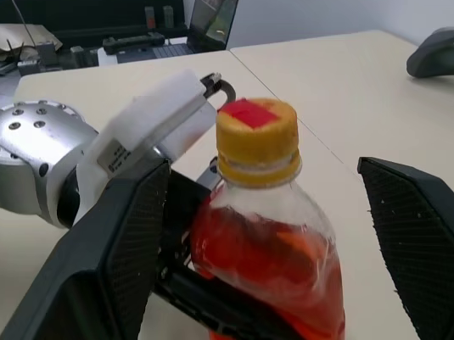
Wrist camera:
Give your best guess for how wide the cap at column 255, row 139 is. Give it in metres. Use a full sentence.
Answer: The cap at column 255, row 139 measures 0.03 m across.
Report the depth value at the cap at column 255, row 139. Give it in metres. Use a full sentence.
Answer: Along the camera's viewing axis, the cap at column 255, row 139 is 0.10 m out.
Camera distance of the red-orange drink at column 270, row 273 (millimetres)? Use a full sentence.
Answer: Relative to the camera, the red-orange drink at column 270, row 273 sits at a depth of 120 mm.
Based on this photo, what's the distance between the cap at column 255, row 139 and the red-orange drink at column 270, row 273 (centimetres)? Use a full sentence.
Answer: The cap at column 255, row 139 and the red-orange drink at column 270, row 273 are 5 cm apart.
